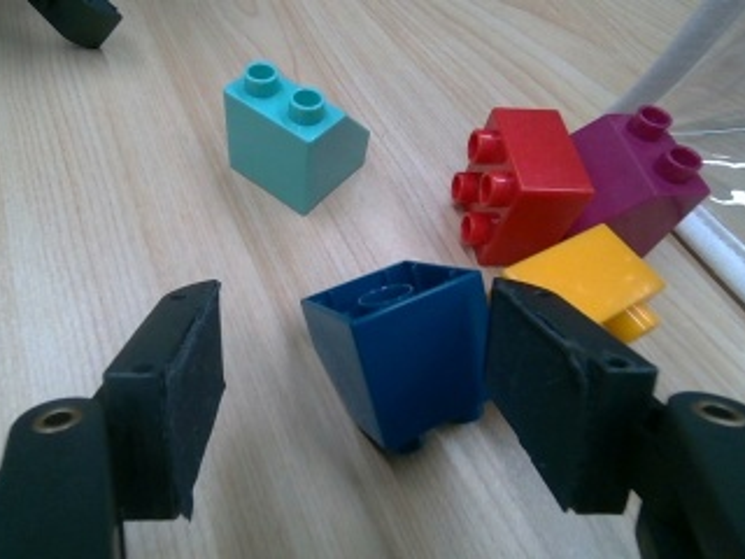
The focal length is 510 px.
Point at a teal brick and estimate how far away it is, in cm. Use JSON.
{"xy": [294, 133], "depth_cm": 13.1}
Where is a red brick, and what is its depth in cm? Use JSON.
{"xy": [520, 180], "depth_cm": 12.3}
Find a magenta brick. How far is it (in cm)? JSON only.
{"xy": [641, 175], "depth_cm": 13.2}
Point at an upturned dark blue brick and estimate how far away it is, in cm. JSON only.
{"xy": [403, 350], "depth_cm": 10.3}
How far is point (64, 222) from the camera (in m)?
0.15
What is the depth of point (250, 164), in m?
0.15
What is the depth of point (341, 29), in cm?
21.0
